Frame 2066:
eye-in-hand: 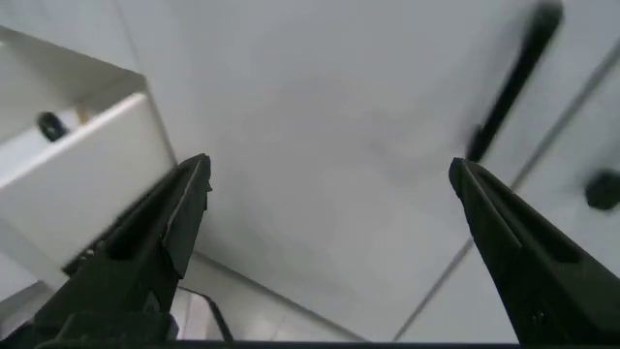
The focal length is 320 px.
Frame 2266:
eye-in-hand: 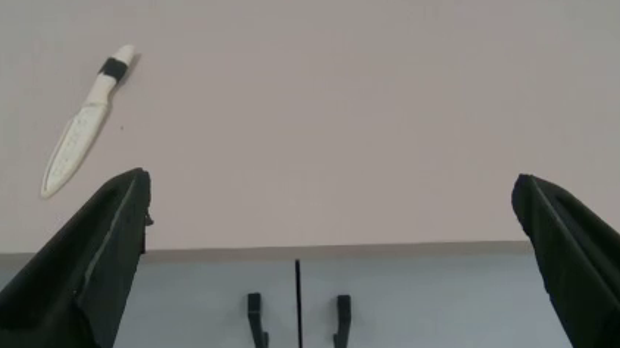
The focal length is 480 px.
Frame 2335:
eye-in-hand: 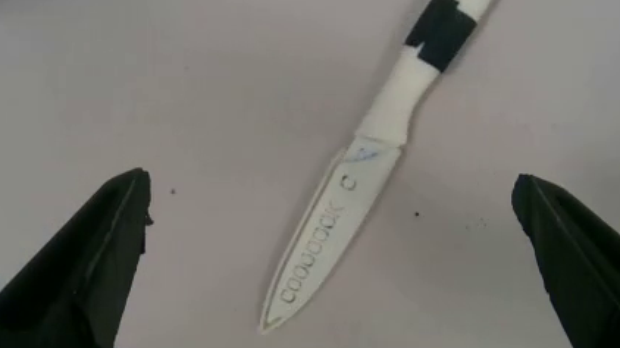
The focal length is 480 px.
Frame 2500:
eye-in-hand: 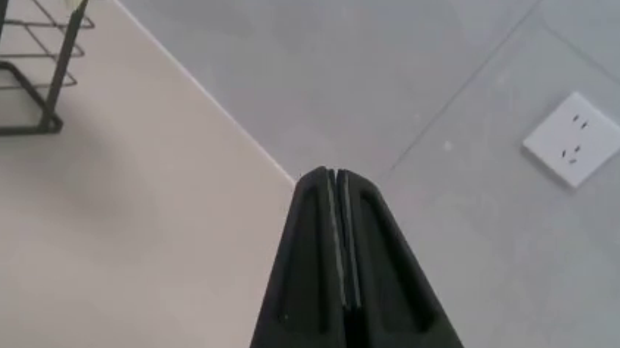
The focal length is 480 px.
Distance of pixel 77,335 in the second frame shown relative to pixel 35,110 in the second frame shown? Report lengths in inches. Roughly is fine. 18 in
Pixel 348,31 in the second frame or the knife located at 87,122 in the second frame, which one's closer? The knife located at 87,122 in the second frame
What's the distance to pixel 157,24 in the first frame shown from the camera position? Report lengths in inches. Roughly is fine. 13 in
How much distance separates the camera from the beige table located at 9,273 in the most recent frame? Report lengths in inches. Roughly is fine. 14 in
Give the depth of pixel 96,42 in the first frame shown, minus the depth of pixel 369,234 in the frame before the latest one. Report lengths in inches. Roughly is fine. 6 in
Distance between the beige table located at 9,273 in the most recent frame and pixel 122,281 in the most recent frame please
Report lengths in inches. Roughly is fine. 3 in
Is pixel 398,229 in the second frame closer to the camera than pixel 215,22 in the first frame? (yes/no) No
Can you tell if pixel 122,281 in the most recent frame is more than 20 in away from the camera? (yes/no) No
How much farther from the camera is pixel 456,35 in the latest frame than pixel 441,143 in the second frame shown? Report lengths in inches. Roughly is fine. 9 in
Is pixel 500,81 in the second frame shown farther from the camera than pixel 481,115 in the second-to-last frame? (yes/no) Yes
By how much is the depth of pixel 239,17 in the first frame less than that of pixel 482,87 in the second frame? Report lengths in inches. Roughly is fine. 9 in
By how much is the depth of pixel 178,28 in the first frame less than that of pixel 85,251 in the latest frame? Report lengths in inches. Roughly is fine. 3 in
